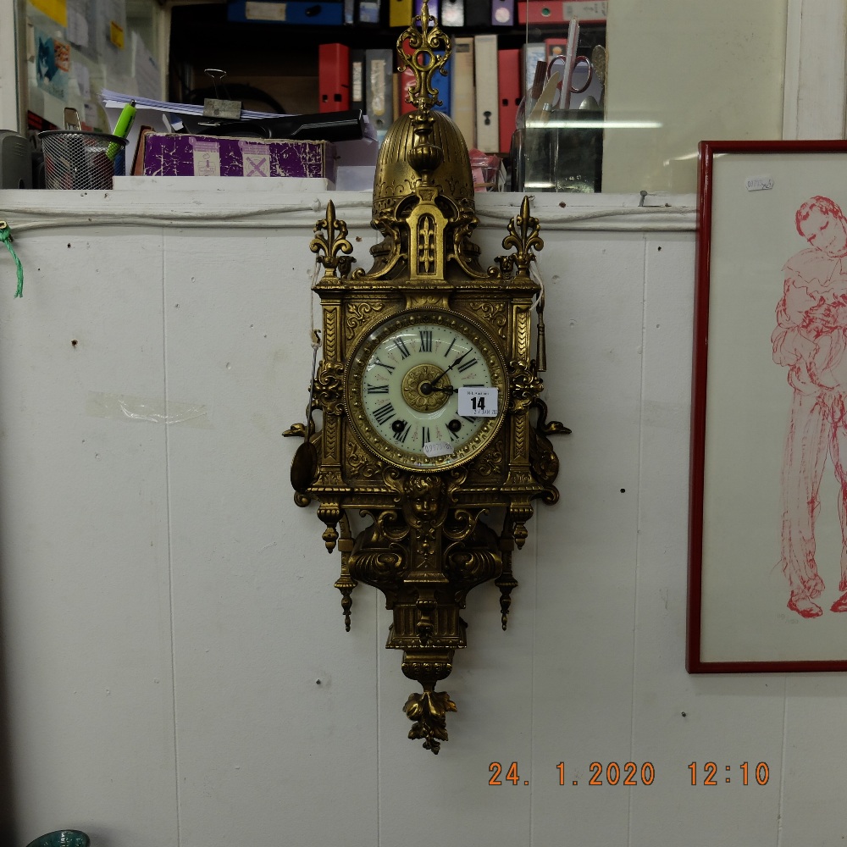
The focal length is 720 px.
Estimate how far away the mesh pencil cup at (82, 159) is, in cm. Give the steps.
Edges: (40, 143), (126, 143)
Physical span parallel to the image plane ≈ 12.9 cm
Apparent span = 126 − 40 = 86 px
Depth = focal length × physical span ÷ apparent span = 720 × 12.9 ÷ 86 = 108.0 cm
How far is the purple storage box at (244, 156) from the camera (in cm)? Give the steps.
Edges: (136, 152), (333, 158)
Physical span parallel to the image plane ≈ 30.6 cm
Apparent span = √((333 − 136)² + (158 − 152)²) = 197 px
Depth = focal length × physical span ÷ apparent span = 720 × 30.6 ÷ 197 = 111.8 cm
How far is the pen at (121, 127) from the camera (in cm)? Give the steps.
Edges: (134, 100), (109, 159)
Physical span parallel to the image plane ≈ 10.0 cm
Apparent span = √((134 − 109)² + (159 − 100)²) = 64 px
Depth = focal length × physical span ÷ apparent span = 720 × 10.0 ÷ 64 = 112.5 cm
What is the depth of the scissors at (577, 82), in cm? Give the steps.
Edges: (577, 55), (577, 109)
Physical span parallel to the image plane ≈ 8.4 cm
Apparent span = 109 − 55 = 54 px
Depth = focal length × physical span ÷ apparent span = 720 × 8.4 ÷ 54 = 112.0 cm
